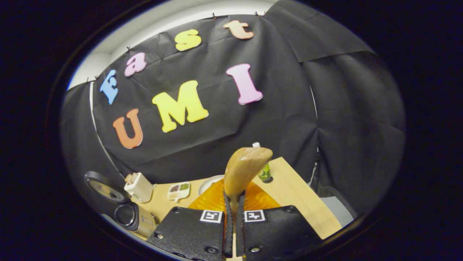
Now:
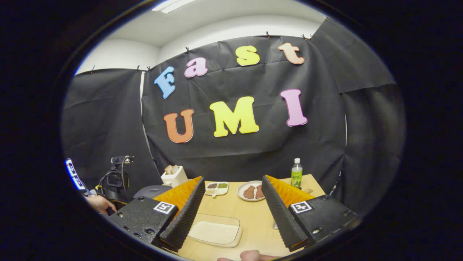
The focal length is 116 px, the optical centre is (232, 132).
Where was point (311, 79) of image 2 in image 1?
[262, 52]
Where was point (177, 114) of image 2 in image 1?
[124, 117]
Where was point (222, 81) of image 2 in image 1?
[162, 71]
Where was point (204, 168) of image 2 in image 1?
[164, 169]
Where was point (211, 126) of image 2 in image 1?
[157, 122]
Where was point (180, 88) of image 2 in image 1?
[122, 89]
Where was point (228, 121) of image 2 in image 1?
[174, 112]
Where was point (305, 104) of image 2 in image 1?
[258, 78]
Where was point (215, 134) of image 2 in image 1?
[164, 129]
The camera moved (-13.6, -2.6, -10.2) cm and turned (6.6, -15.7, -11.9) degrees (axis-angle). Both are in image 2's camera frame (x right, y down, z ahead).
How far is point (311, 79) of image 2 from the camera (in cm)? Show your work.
In image 1: (262, 52)
Lens distortion: too large to triangulate
Depth by eye ≈ 71.5 cm
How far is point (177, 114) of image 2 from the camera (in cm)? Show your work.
In image 1: (124, 117)
Lens distortion: too large to triangulate
Depth by eye ≈ 94.2 cm
